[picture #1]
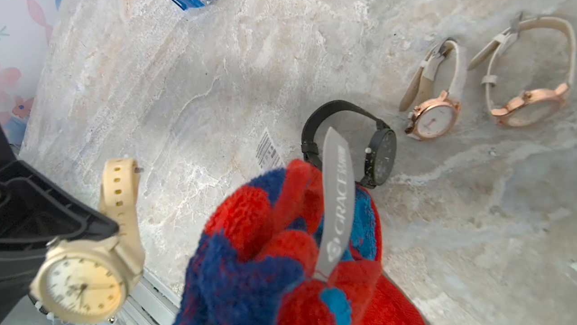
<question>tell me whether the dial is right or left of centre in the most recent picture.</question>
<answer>left</answer>
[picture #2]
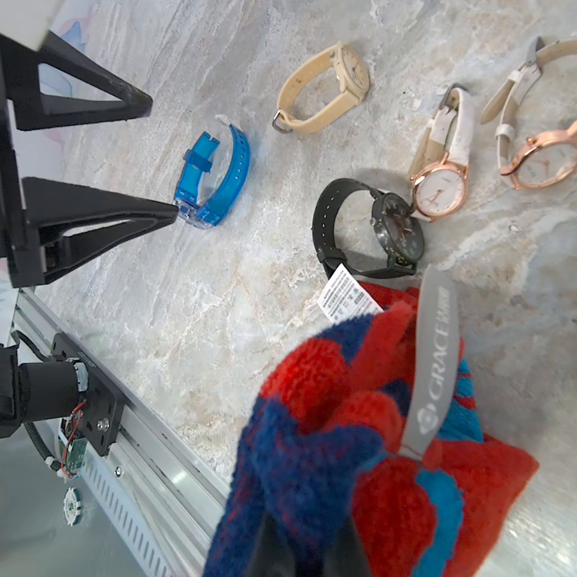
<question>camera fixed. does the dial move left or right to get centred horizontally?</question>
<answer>left</answer>
